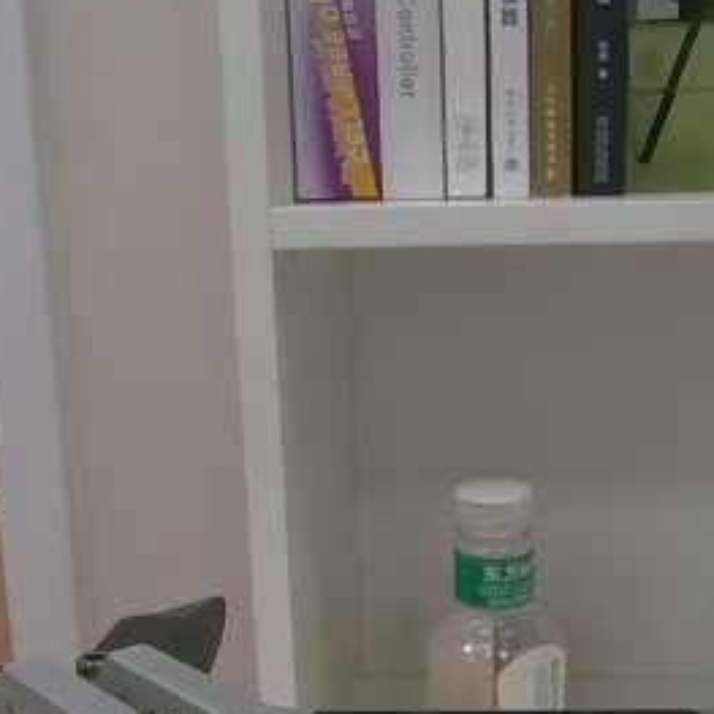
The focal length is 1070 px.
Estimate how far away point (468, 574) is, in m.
0.525
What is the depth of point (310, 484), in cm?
55.8
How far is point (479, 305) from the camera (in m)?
0.711
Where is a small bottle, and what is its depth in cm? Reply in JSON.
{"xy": [500, 658], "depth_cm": 51.8}
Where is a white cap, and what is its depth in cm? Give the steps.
Position in the image: (492, 509)
Opposite edges: (454, 510), (533, 510)
Size in the image = 533 - 454 = 79 px
Actual size: about 3.9 cm
Distance = focal length * actual size / size in the image = 1070 * 3.9 / 79 = 52.8 cm
